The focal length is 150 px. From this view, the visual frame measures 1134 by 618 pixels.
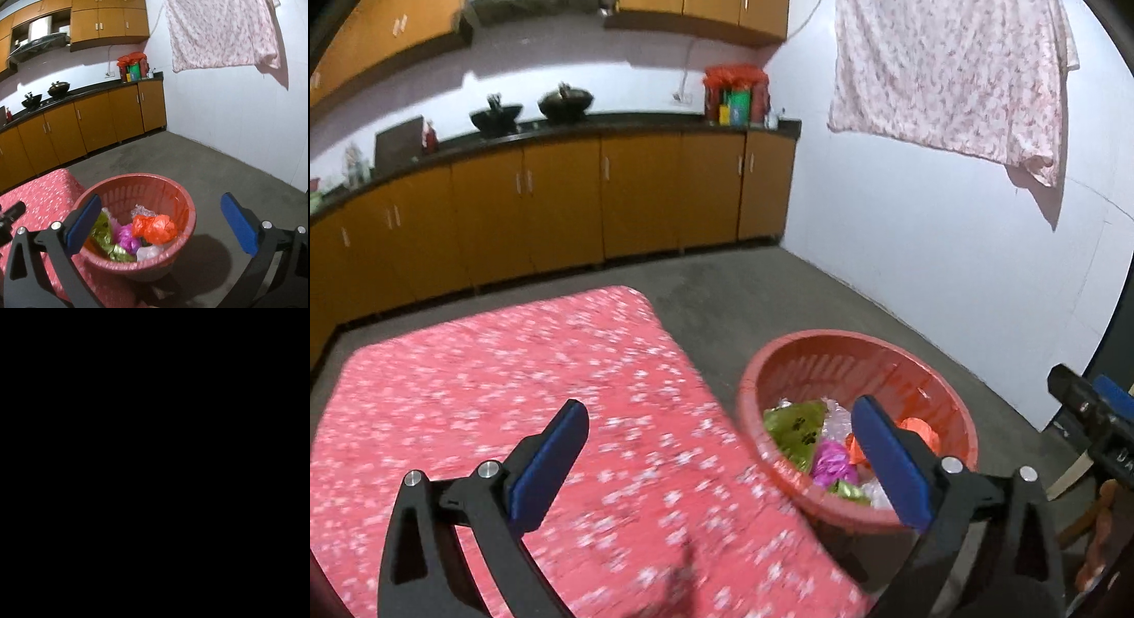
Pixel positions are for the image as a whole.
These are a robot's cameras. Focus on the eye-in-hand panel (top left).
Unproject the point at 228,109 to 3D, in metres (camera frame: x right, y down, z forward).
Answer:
(0.676, -0.406, 1.173)

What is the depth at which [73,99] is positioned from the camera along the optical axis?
133.2 centimetres

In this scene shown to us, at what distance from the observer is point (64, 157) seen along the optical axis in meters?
1.48

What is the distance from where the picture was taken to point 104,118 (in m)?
1.60

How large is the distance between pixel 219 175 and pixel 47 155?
1777mm

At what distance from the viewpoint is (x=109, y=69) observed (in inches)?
73.53

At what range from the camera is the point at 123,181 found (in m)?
0.40

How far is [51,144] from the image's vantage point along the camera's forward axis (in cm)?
134.6

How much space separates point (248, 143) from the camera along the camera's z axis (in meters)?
1.11

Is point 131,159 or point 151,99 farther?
point 151,99

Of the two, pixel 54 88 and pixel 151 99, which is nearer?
pixel 54 88

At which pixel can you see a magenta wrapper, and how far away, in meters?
[127, 238], 0.300 meters

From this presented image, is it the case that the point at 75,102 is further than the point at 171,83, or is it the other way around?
the point at 171,83

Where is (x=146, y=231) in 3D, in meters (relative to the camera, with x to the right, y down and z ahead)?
(-0.017, 0.161, 0.276)

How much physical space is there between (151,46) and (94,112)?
1261mm

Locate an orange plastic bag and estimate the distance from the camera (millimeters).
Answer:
[155, 227], 265 millimeters

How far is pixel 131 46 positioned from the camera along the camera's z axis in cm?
188.4

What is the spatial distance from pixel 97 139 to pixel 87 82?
930 millimetres

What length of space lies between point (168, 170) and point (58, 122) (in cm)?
127.2

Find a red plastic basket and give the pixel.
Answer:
[177, 189]
